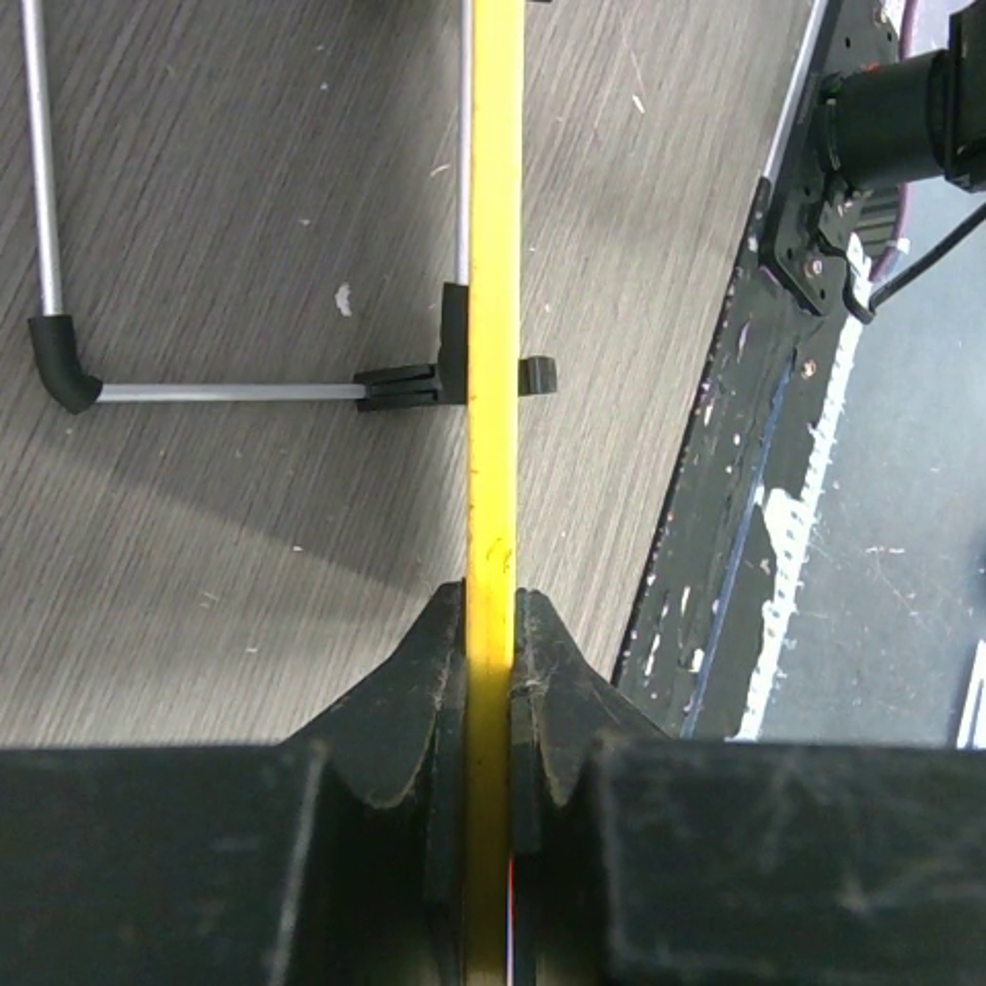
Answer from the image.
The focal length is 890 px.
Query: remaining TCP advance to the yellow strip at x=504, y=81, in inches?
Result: 0.8 inches along the approach axis.
